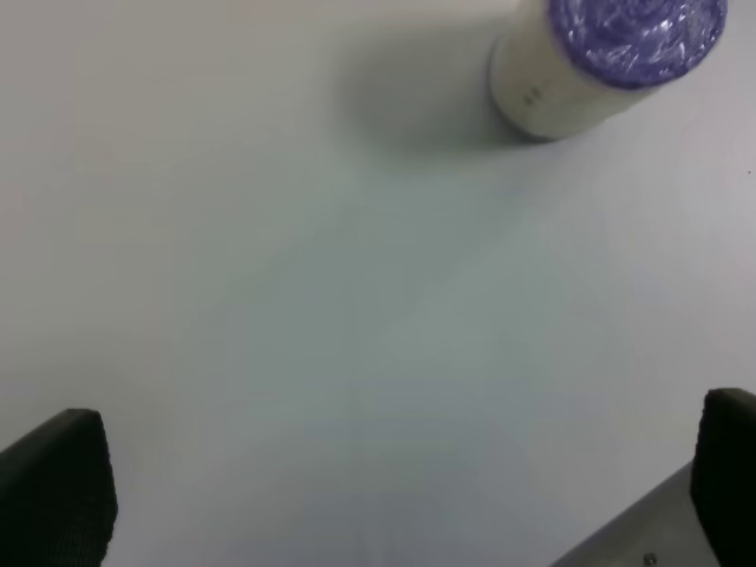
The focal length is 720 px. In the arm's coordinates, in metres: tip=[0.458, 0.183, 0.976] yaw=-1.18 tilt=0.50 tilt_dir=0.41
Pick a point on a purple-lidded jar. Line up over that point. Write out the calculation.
Purple-lidded jar: at (601, 58)
Spot straight below the gripper: (395, 380)
Offset right in the picture ≈ 0.074 m
Offset up in the picture ≈ 0.113 m
Picture right, in the arm's axes = (cos(yaw), sin(yaw)) = (cos(-1.18), sin(-1.18)) = (0.381, -0.925)
Picture up, in the arm's axes = (-sin(yaw), cos(yaw)) = (0.925, 0.381)
Move = offset right × picture right + offset up × picture up = 0.074 × (0.381, -0.925) + 0.113 × (0.925, 0.381) = (0.133, -0.025) m
New position = tip + move = (0.458, 0.183) + (0.133, -0.025) = (0.591, 0.158) m
Distance to move = √(0.133² + (-0.025)²) = 0.135 m
Lined up already (within 0.02 m)? 0.135 ≥ 0.02, so no
